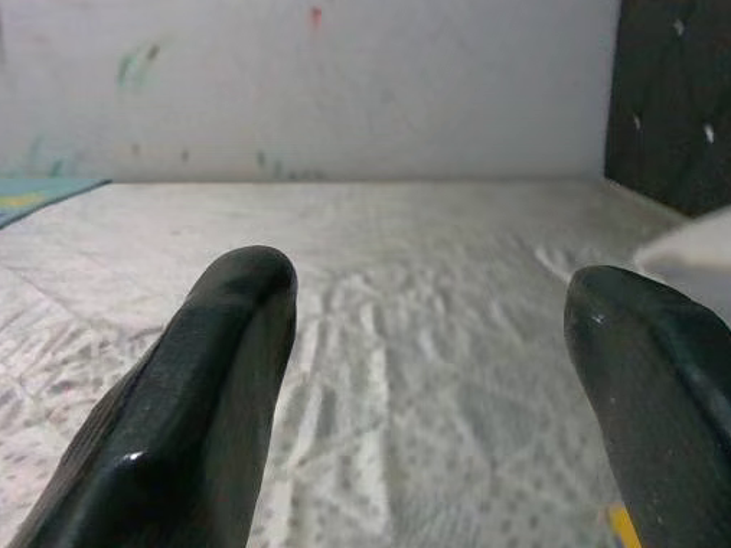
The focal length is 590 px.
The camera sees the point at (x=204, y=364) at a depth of 0.068 metres.
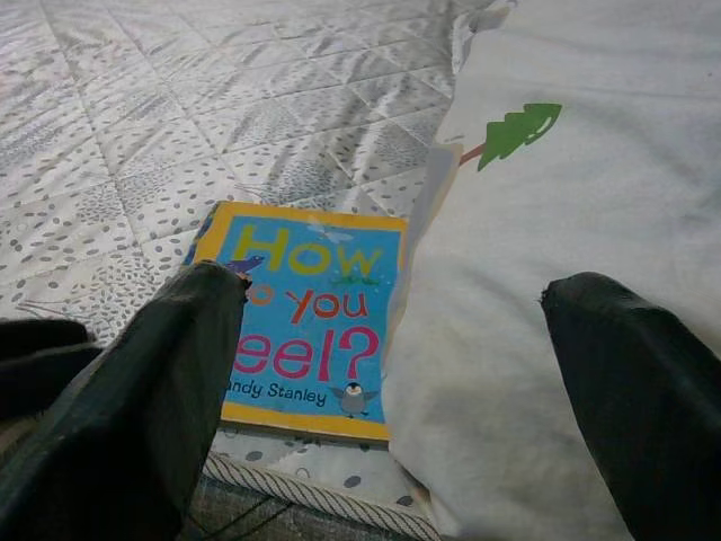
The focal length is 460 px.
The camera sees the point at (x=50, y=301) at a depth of 0.313 metres.
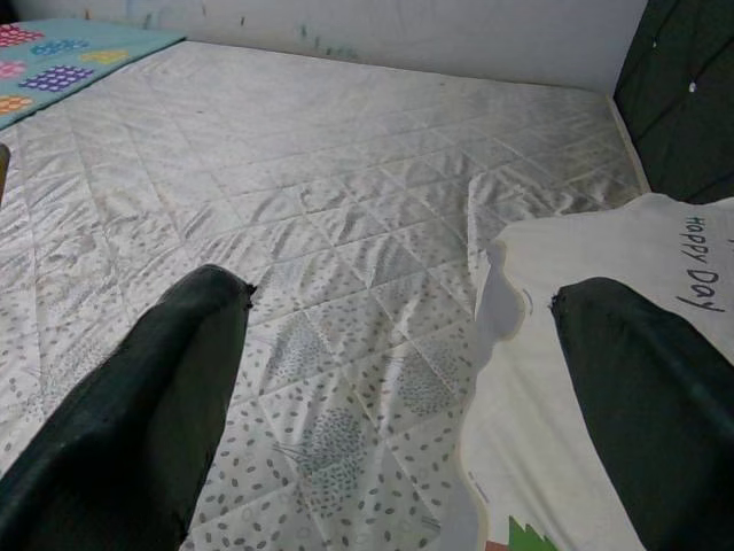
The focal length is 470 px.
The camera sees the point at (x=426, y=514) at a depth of 0.427 metres.
